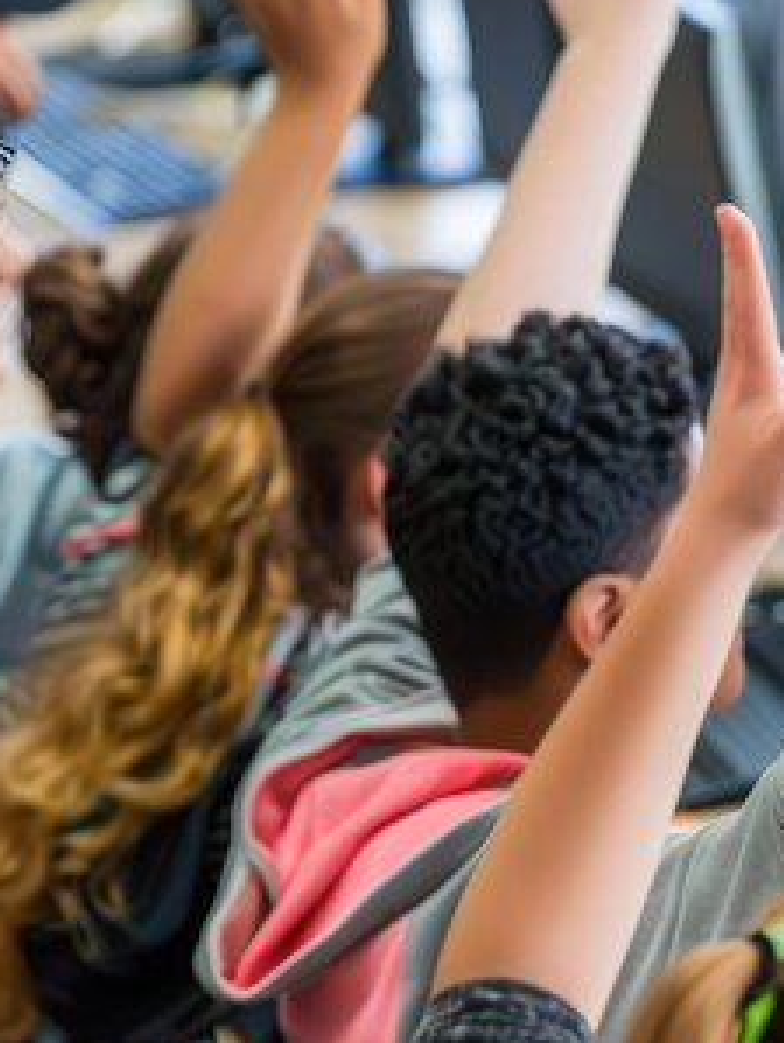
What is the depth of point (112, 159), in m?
6.151
